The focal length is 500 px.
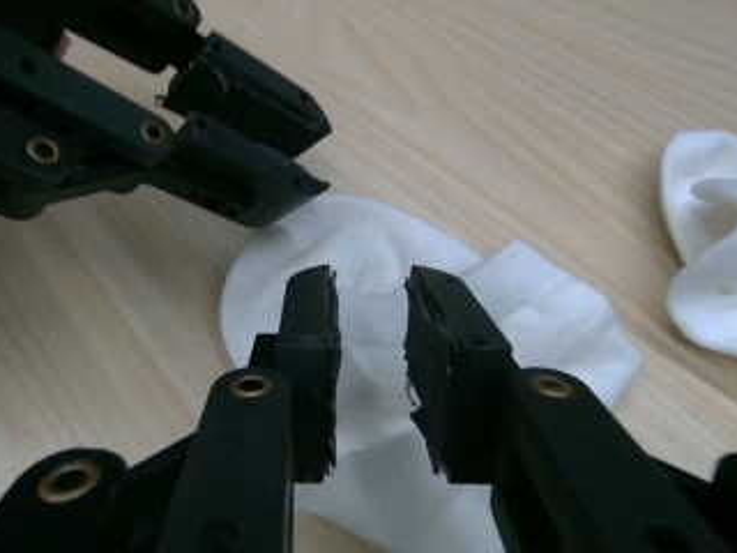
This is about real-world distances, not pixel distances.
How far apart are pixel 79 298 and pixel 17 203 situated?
0.06m

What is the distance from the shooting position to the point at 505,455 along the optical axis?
0.225 ft

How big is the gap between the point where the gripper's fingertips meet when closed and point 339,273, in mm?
41

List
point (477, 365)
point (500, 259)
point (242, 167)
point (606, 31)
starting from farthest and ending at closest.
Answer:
point (606, 31) → point (500, 259) → point (242, 167) → point (477, 365)

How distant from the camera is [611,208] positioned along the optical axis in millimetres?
182

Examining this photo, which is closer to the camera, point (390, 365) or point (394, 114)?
point (390, 365)

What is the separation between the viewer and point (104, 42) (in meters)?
0.11

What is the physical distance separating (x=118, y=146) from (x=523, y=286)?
0.10m

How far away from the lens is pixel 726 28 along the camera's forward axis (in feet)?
0.81

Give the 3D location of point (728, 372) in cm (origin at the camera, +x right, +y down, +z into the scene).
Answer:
(10.4, 2.8, 15.4)

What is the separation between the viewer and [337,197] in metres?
0.17

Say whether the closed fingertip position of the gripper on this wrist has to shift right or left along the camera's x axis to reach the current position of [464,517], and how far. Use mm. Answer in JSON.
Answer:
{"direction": "right", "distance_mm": 23}

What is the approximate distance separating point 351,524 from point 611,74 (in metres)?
0.21

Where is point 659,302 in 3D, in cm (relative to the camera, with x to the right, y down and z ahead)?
(9.0, 0.8, 16.4)

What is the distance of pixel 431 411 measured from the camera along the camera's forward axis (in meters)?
0.08

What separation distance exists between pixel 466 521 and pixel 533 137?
14.2 cm

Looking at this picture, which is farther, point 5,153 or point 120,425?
point 120,425

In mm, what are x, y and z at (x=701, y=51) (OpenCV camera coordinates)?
(147, -100, 234)

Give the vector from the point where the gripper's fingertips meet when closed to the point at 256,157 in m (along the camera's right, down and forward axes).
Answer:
(-0.026, -0.034, 0.003)

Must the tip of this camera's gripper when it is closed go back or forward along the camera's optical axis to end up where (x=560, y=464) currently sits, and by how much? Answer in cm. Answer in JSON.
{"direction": "back", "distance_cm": 6.0}

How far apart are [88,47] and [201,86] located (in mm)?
123

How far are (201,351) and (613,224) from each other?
142 millimetres

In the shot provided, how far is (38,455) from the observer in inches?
4.81

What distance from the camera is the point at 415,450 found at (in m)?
0.13

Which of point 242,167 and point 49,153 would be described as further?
point 242,167

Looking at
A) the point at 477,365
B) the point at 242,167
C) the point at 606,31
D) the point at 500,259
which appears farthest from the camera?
the point at 606,31

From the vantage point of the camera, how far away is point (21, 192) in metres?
0.09
